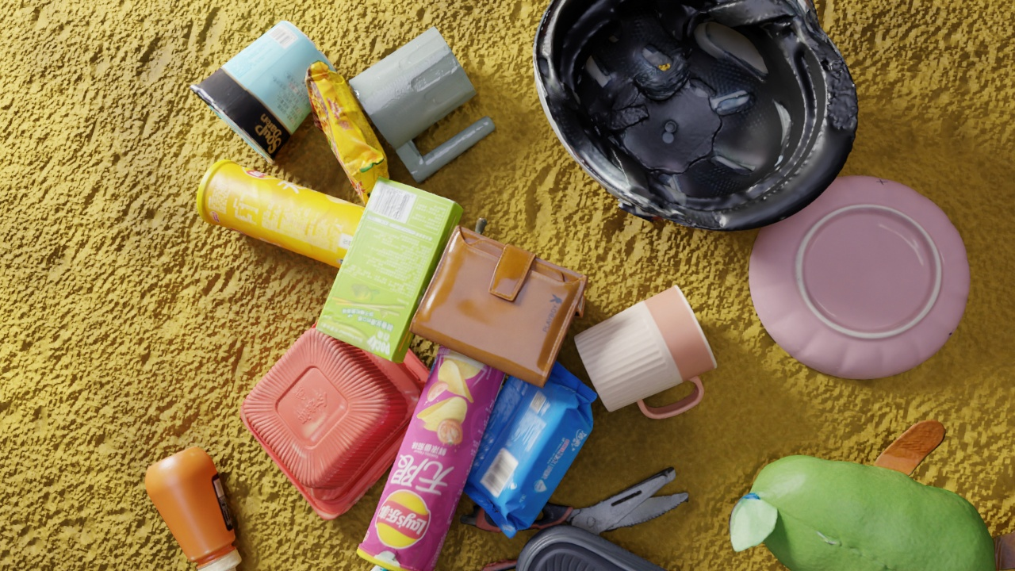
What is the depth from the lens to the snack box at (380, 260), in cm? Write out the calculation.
Edge pixels: (421, 189), (357, 347)
Actual size parallel to the image plane ≈ 15.7 cm
Apparent size = √((421 - 357)² + (347 - 189)²) = 170 px
Focal length ≈ 730 px
Depth = focal length · actual size / apparent size = 730 · 15.7 / 170 = 67.4 cm
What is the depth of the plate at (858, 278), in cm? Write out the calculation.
Edge pixels: (748, 278), (969, 278)
Actual size parallel to the image plane ≈ 20.2 cm
Apparent size = 969 - 748 = 221 px
Depth = focal length · actual size / apparent size = 730 · 20.2 / 221 = 66.7 cm
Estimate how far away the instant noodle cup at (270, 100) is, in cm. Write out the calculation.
Edge pixels: (313, 42), (229, 126)
Actual size parallel to the image plane ≈ 12.5 cm
Apparent size = √((313 - 229)² + (126 - 42)²) = 119 px
Depth = focal length · actual size / apparent size = 730 · 12.5 / 119 = 76.7 cm
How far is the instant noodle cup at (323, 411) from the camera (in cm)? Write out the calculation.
Edge pixels: (412, 352), (290, 482)
Actual size parallel to the image plane ≈ 17.5 cm
Apparent size = √((412 - 290)² + (482 - 352)²) = 178 px
Depth = focal length · actual size / apparent size = 730 · 17.5 / 178 = 71.8 cm
